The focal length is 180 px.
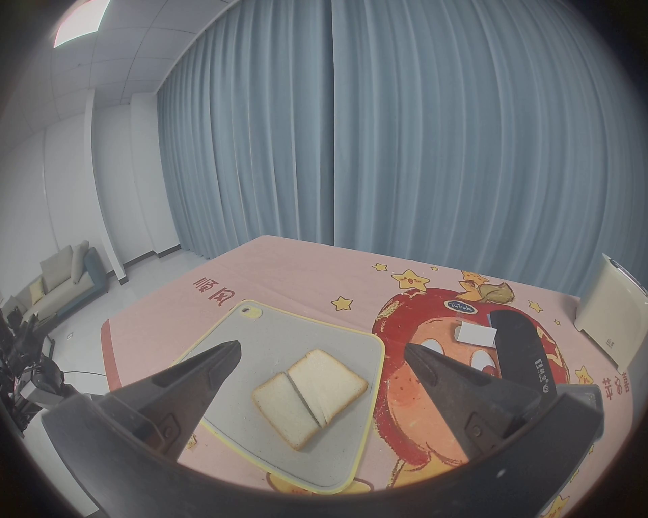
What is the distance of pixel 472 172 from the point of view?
1.902 ft

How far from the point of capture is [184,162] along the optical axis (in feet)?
5.264

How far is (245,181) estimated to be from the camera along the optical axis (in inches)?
50.62

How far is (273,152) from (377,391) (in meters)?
1.289

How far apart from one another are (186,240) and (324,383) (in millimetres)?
3156

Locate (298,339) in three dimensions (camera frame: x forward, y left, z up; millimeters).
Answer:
(231, 36, -112)

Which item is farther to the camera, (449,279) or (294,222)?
(294,222)

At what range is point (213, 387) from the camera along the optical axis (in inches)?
2.50

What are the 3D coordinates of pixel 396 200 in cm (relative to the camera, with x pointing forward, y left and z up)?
(85.8, -38.0, 31.1)

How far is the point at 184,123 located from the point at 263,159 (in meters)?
1.443

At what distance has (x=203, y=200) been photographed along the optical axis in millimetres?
1668

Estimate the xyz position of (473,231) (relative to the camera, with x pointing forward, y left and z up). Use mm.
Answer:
(680, -723, 133)

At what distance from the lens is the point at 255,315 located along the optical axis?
0.272 metres

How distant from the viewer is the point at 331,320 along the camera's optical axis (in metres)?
0.265

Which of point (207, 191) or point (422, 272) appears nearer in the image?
point (422, 272)

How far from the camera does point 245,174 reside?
1253mm

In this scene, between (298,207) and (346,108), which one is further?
(298,207)

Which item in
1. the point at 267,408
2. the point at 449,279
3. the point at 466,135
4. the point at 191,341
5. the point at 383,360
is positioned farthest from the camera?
the point at 466,135

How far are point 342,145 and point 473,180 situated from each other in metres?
0.648

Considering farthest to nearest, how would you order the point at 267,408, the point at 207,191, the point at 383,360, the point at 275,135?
1. the point at 207,191
2. the point at 275,135
3. the point at 383,360
4. the point at 267,408

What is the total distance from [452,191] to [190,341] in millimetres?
1019

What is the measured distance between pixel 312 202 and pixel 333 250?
26.06 inches

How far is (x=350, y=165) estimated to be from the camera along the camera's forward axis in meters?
0.844
